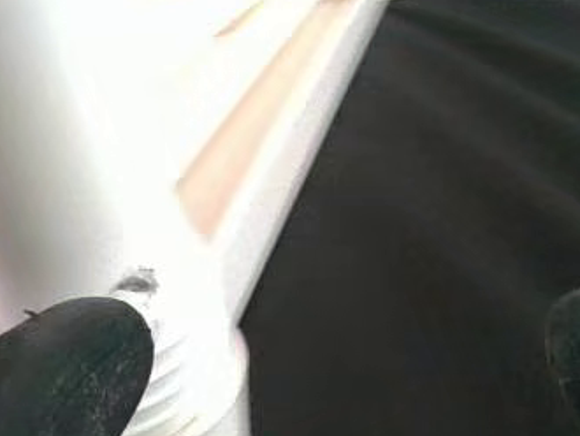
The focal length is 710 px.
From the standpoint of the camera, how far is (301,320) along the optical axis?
0.226 m

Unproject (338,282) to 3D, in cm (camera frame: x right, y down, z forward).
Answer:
(1.6, 2.2, 24.1)

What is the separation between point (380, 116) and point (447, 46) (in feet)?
0.331

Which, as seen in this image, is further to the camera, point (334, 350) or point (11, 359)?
point (334, 350)

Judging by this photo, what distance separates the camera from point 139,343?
0.097 metres

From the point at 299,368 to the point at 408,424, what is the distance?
3.7cm

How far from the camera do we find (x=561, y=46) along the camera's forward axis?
16.00 inches

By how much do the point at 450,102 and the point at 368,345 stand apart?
0.180m

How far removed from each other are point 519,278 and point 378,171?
0.085 m

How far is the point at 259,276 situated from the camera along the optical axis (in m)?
0.246

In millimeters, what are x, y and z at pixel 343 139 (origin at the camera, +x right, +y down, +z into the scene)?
(24, -35, 327)

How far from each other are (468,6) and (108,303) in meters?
0.427

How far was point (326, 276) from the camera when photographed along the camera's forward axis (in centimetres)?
24.4

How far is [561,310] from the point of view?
103 millimetres

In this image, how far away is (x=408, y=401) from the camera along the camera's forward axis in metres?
0.195

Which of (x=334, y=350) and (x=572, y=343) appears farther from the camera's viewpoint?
(x=334, y=350)

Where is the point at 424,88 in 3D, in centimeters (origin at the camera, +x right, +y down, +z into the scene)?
(7.0, -6.7, 37.3)

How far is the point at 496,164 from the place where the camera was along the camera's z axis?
301 millimetres

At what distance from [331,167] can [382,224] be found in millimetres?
47

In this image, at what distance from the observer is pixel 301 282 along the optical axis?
0.794 feet
